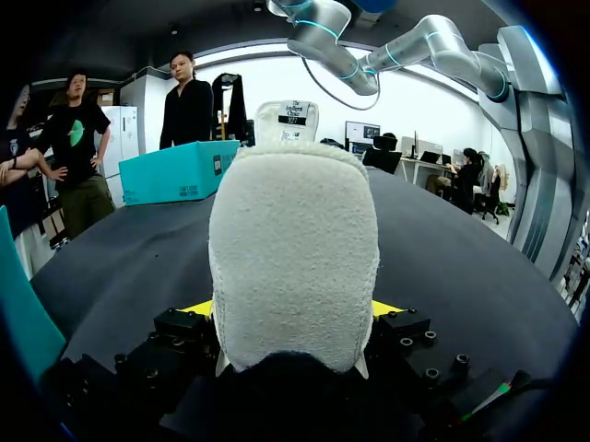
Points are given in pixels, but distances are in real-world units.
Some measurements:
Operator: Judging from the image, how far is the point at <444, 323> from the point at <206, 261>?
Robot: 24.7 cm.
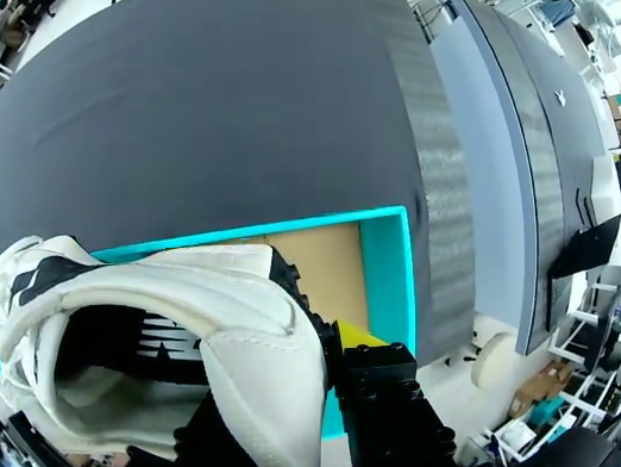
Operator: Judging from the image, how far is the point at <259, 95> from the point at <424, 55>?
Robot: 37.7 cm.
